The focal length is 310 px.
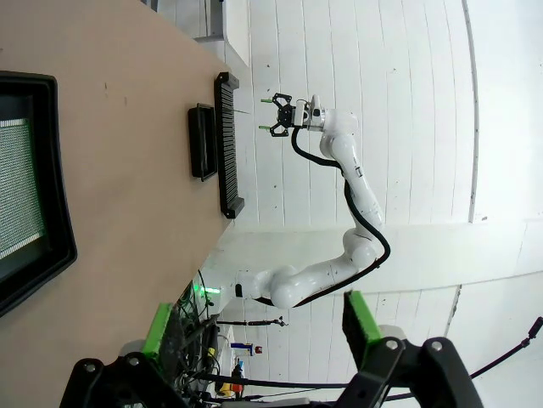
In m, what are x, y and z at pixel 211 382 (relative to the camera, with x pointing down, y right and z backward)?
(0.691, -0.233, -1.067)

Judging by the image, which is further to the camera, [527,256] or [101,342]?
[527,256]

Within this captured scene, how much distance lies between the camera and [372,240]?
1.00 metres

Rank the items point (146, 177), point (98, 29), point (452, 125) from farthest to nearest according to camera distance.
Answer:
1. point (452, 125)
2. point (146, 177)
3. point (98, 29)

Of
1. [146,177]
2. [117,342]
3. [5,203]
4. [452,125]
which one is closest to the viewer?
[5,203]

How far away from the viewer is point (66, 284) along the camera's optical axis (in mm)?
282

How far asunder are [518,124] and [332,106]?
161.4 cm

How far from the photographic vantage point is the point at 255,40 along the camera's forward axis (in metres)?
1.94

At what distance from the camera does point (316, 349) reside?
8.158ft

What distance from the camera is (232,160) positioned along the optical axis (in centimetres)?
106.3

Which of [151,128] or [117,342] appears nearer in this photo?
[117,342]

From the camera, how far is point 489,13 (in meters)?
1.68

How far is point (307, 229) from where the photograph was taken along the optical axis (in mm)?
2196

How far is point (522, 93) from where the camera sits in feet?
5.86

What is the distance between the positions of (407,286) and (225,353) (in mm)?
1575

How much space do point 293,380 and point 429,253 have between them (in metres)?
1.69

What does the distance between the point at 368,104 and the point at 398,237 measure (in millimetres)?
977

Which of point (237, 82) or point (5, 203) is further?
point (237, 82)

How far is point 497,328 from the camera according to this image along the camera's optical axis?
228.8 centimetres

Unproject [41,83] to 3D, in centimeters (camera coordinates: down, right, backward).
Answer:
(-11.5, -21.1, -21.0)

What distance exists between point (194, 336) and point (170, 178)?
2.023ft

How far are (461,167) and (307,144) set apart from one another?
1187mm

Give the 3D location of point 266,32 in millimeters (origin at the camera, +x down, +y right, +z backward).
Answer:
(-1232, -25, -1917)
